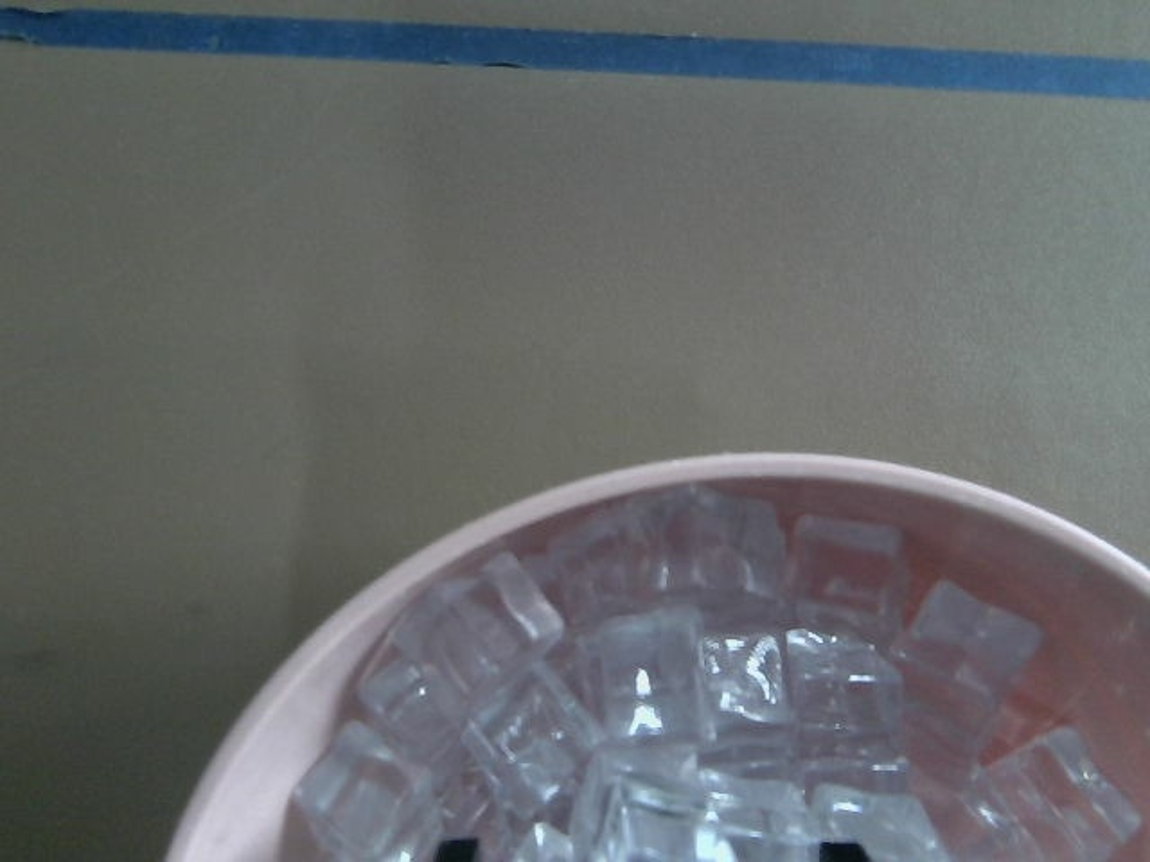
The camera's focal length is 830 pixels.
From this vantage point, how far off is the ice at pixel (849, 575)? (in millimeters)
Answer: 176 millimeters
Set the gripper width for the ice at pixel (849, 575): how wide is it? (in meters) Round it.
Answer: 0.03 meters
